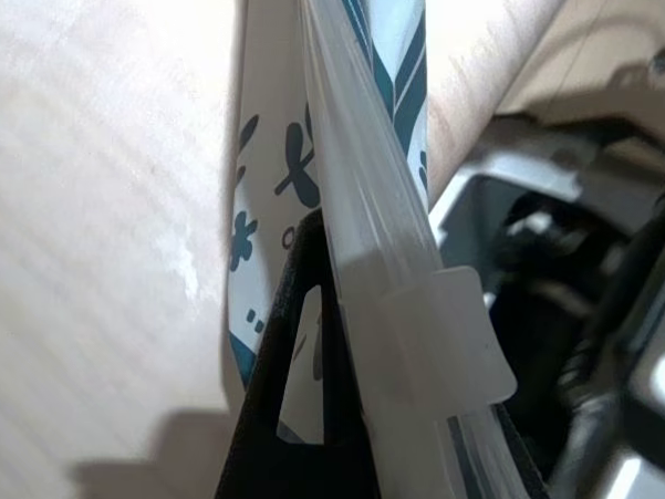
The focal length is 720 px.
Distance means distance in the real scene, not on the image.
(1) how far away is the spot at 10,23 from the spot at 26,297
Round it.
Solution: Around 9 centimeters.
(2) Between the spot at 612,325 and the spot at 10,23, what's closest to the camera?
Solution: The spot at 10,23.
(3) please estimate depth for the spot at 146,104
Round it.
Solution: Around 22 centimeters.
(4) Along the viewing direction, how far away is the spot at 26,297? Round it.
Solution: Around 21 centimeters.
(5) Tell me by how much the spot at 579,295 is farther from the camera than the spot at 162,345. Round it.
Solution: Around 62 centimeters.
